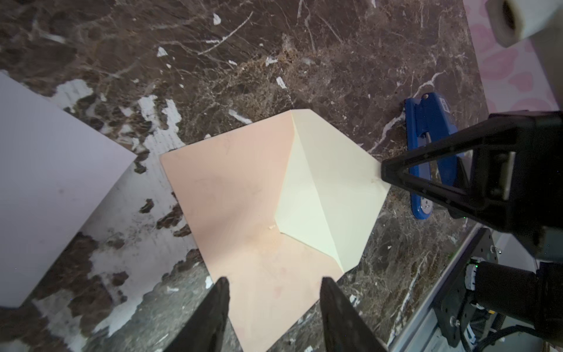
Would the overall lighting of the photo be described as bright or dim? Dim
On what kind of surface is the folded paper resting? The folded paper is resting on a dark brown, marble-like surface with white veins.
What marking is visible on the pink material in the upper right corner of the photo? The pink material bears patches of a differing shade of pink.
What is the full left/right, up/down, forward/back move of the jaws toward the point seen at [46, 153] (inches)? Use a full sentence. Your fingertips get to the point seen at [46, 153] if you move the hand 4.9 in left, 1.9 in up and 1.7 in forward.
